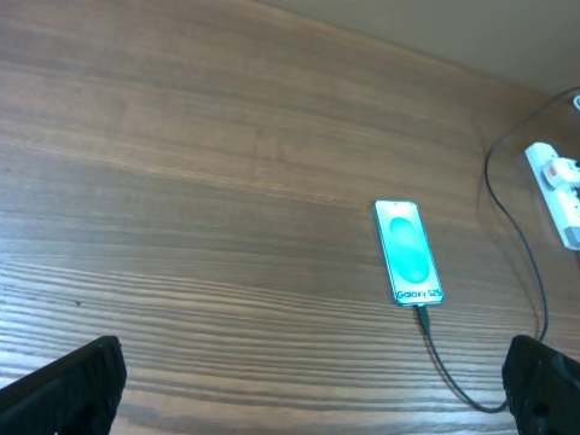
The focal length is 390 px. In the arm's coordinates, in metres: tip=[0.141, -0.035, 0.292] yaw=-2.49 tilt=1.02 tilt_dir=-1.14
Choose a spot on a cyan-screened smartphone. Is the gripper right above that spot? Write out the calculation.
Cyan-screened smartphone: pixel (417, 290)
Going straight down, the gripper lands at: (198, 418)
Gap right in the picture ~ 0.241 m
Gap up in the picture ~ 0.147 m
Picture right, in the arm's axes = (cos(yaw), sin(yaw)) = (cos(-2.49), sin(-2.49)) = (-0.795, -0.606)
Picture up, in the arm's axes = (-sin(yaw), cos(yaw)) = (0.606, -0.795)
Move = gap right * picture right + gap up * picture up = 0.241 * (-0.795, -0.606) + 0.147 * (0.606, -0.795) = (-0.103, -0.263) m
New position = tip + move = (0.141, -0.035) + (-0.103, -0.263) = (0.038, -0.298) m
Distance to move = sqrt((-0.103)**2 + (-0.263)**2) = 0.282 m
Lined up (within 0.02 m)? 0.282 >= 0.02, so no
